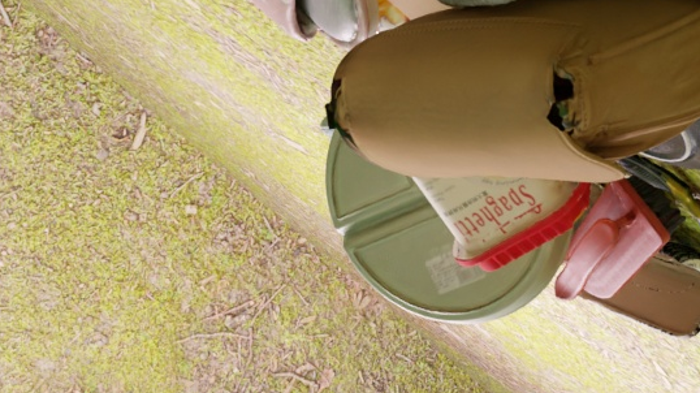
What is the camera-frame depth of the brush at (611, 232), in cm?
95.1
